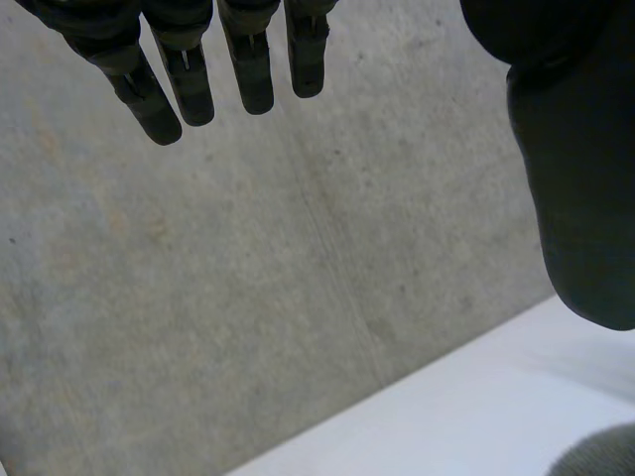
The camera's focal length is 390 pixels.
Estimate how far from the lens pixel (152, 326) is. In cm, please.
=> 60.9
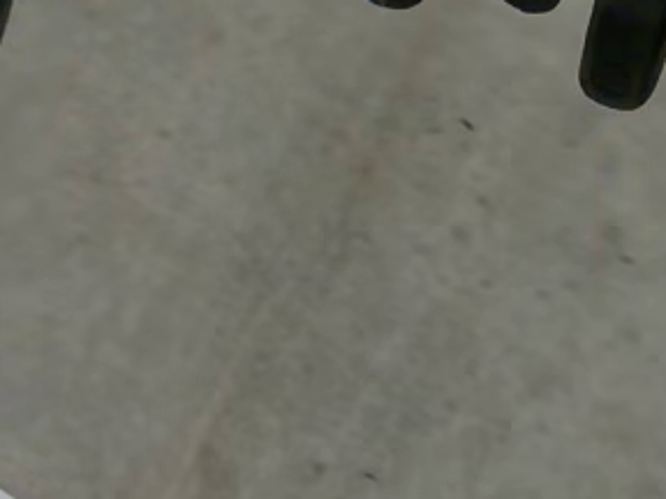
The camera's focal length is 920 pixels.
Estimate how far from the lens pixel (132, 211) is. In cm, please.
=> 73.1
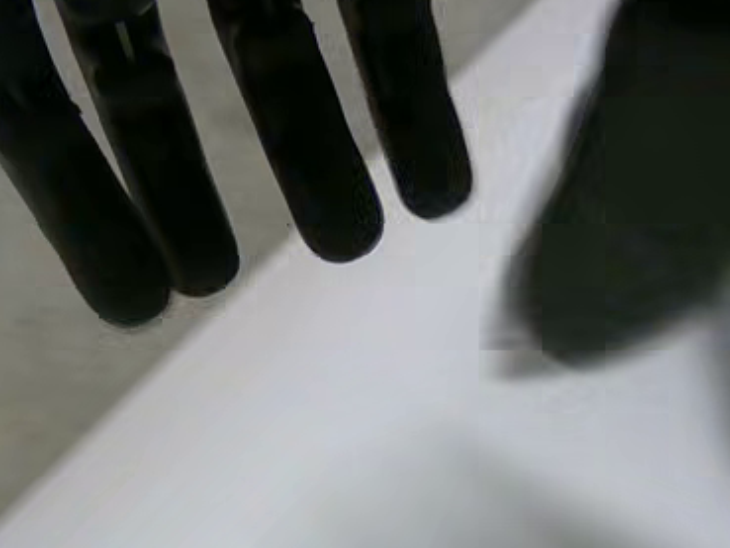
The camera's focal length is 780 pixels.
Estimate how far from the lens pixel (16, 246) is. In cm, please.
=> 59.6
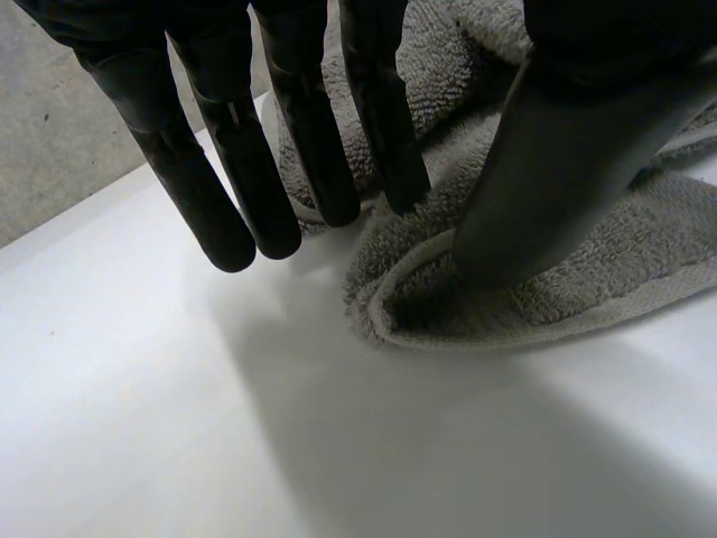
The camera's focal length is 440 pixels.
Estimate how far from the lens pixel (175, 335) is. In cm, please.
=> 30.5
